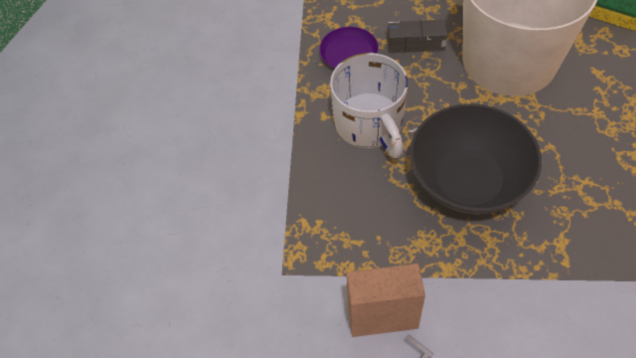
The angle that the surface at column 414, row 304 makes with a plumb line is 0 deg.
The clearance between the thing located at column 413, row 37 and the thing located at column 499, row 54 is 2 cm.
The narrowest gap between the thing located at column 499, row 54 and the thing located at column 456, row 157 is 5 cm.
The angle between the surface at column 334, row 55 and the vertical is 90 deg.
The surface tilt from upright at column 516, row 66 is 7 deg.
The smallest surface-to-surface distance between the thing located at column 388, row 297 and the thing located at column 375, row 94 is 14 cm.
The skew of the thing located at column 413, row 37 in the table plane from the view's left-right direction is 0 deg.
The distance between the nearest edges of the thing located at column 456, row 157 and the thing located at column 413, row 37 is 11 cm.
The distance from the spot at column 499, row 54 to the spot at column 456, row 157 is 11 cm.
